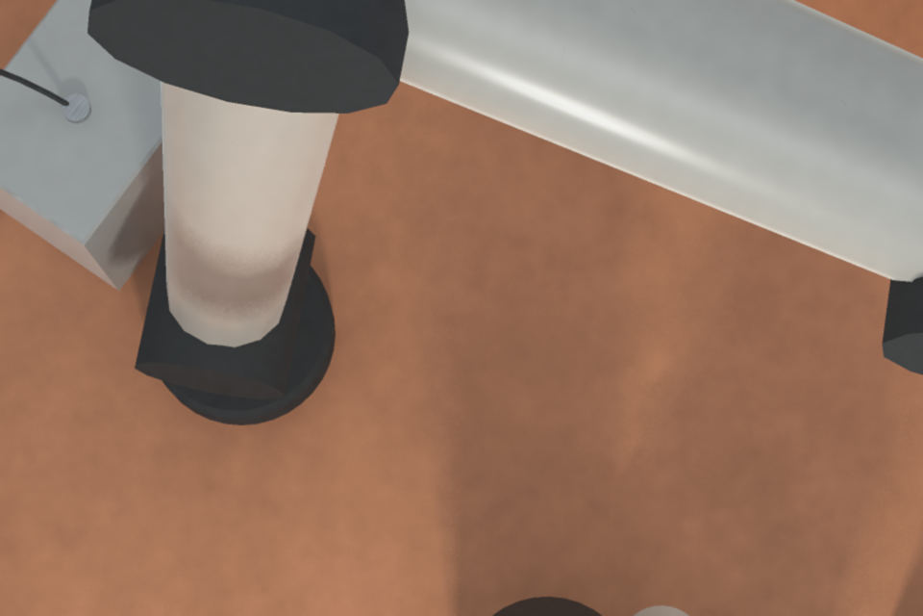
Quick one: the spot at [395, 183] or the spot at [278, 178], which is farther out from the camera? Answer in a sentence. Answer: Of the spot at [278, 178] and the spot at [395, 183], the one with the larger depth is the spot at [395, 183].
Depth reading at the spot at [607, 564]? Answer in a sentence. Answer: The spot at [607, 564] lies at roughly 120 cm from the camera.
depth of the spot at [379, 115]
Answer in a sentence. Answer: The depth of the spot at [379, 115] is 126 cm.
